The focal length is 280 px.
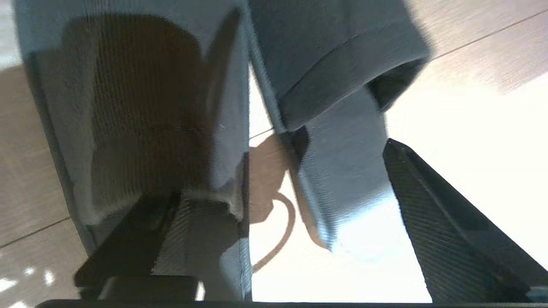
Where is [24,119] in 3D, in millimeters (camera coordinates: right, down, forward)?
(-123, -17, 134)

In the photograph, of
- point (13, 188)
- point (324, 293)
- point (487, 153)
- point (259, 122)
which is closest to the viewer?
point (13, 188)

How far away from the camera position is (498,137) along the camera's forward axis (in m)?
0.33

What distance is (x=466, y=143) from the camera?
0.30 meters

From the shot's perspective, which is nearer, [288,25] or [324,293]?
[288,25]

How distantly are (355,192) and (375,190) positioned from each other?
18 millimetres

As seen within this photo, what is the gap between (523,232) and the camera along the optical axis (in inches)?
14.64

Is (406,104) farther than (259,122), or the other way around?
(406,104)

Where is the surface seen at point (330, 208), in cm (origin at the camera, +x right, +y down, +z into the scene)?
(3.8, 3.7, 18.8)

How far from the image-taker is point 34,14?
0.12 metres

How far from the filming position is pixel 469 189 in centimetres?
30.7

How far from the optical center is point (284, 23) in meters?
0.17

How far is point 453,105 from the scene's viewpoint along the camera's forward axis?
28.3 cm

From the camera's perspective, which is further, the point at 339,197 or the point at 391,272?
the point at 391,272

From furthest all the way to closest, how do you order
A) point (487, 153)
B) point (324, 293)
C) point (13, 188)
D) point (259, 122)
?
point (487, 153)
point (324, 293)
point (259, 122)
point (13, 188)

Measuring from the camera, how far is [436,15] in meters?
0.26

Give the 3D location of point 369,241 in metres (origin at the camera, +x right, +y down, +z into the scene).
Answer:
(0.069, 0.063, 0.198)

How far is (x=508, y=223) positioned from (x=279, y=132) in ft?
1.16

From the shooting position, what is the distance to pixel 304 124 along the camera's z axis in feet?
0.60

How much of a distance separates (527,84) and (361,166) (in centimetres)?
31.4

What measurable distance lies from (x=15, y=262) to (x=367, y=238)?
20.6 cm

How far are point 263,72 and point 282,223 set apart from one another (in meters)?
0.11

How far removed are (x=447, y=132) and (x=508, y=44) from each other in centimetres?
14.9
